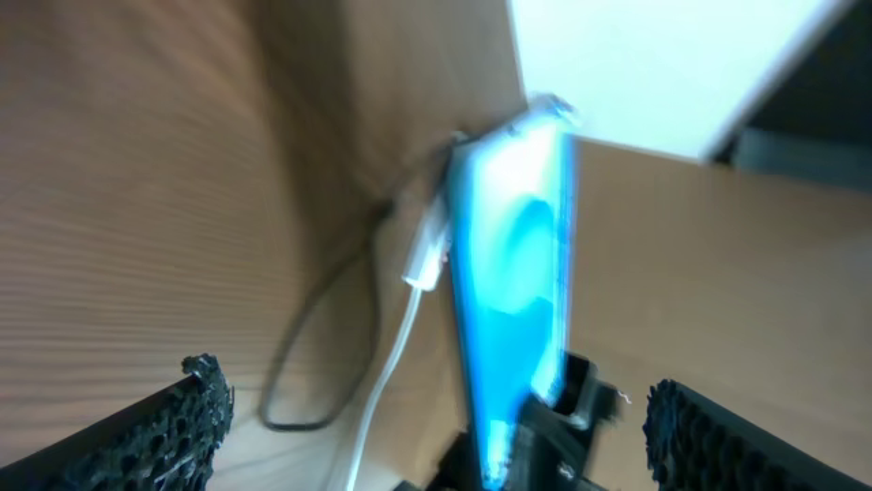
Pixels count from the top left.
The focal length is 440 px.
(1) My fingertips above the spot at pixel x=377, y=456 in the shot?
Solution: Yes
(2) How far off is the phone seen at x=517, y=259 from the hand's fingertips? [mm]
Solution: About 77 mm
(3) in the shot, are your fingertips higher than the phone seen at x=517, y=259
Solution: No
